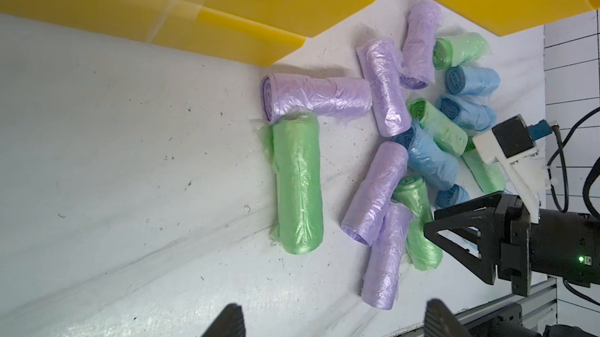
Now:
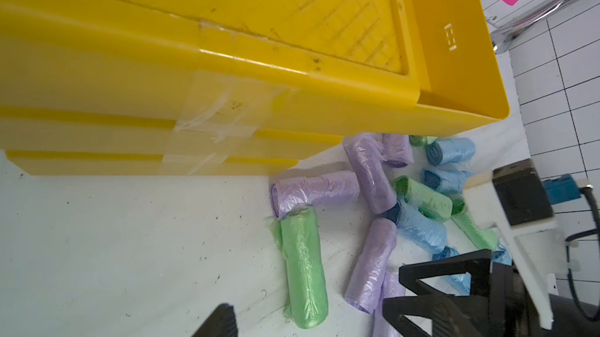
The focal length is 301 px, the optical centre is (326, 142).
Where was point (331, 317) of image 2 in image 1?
[324, 245]
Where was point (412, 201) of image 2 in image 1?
[427, 128]
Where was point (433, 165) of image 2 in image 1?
[452, 93]
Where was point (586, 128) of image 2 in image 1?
out of view
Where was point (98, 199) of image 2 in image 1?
[9, 52]
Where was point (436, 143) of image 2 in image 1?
[459, 68]
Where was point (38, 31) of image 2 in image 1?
out of view
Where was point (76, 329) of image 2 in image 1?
out of view
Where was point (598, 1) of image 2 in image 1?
out of view
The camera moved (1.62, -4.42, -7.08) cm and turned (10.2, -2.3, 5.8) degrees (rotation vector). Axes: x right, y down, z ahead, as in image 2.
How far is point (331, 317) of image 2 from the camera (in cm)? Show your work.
Same point in image 1: (324, 245)
Lens distortion: small, but non-square pixels can throw off triangulation
Depth ≈ 35.3 cm
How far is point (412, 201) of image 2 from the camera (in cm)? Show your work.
Same point in image 1: (427, 128)
Lens distortion: small
Without the rotation = (427, 128) rotated by (-10.2, 2.3, -5.8) degrees = (442, 171)
Shift in x = 442 − 412 = 30 px
Pixels from centre = 442 − 326 = 116 px
Depth = (focal length × move right − pixels from centre × move ahead) / shift = (301 × 1.62 − 116 × (-7.08)) / 30 = (487.62 − (-821.28)) / 30 = 1308.9 / 30 = 43.6 cm
